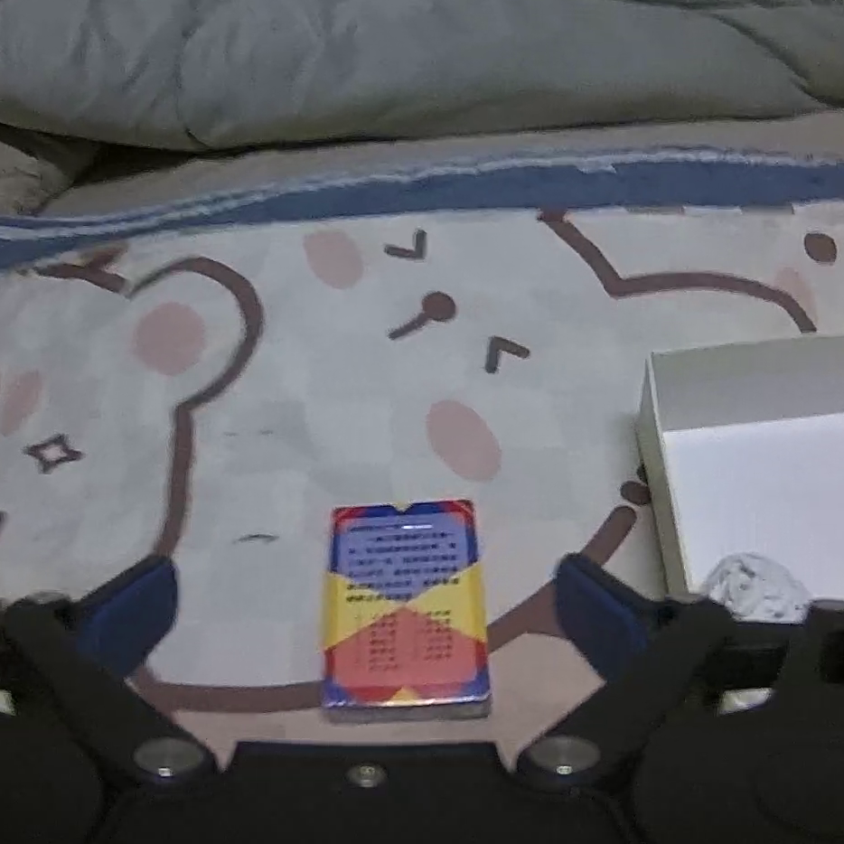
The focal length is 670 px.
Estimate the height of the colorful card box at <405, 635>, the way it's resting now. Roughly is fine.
3 cm
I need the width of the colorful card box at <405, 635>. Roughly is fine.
6 cm
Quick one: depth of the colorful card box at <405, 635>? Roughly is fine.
23 cm
